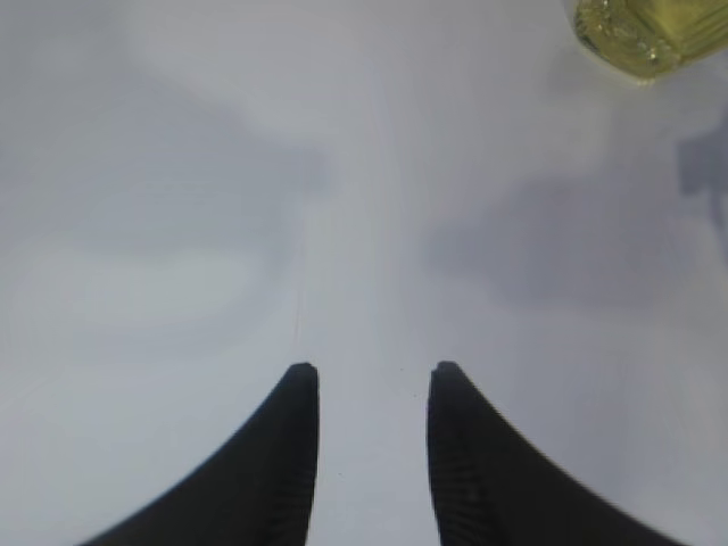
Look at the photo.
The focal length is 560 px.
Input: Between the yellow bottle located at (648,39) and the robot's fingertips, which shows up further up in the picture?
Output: In the picture, the yellow bottle located at (648,39) appears further up.
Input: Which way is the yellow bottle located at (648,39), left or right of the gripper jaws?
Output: Right, as far as I can tell.
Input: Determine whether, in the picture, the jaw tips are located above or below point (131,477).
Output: In the picture, the jaw tips are above point (131,477).
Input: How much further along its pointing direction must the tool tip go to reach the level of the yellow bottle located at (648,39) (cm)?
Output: Approx. 19.3 centimeters.
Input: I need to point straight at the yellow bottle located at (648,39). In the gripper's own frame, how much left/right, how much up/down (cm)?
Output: Move the gripper 13.4 centimeters to the right and 7.2 centimeters up.
